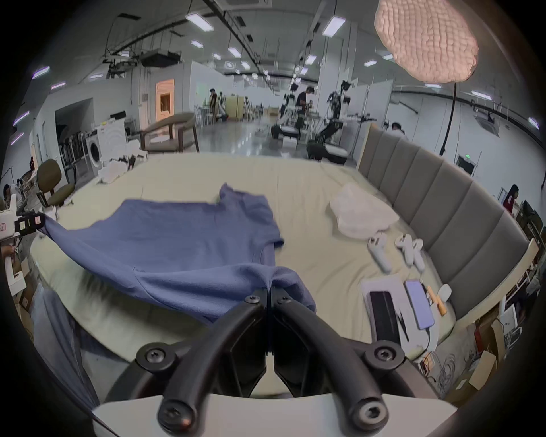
**If you measured straight from the spot at <355, 94> to the spot at <225, 104> with a ruler, what would you get in meters? Tell me briefly.**
roughly 5.62 m

**distance camera the spot at <225, 104>
[meters] Tell me briefly.**
5.85 m or so.

**which one is more distant the spot at <383, 136> or the spot at <274, 255>
Tell me briefly.**
Probably the spot at <383, 136>.

**In this picture, how far from the camera is the spot at <150, 137> in meters? Tell me briefly.**
That's 4.12 m.

**please estimate depth for the spot at <395, 122>
[meters] Tell me briefly.**
Roughly 2.25 m from the viewpoint.

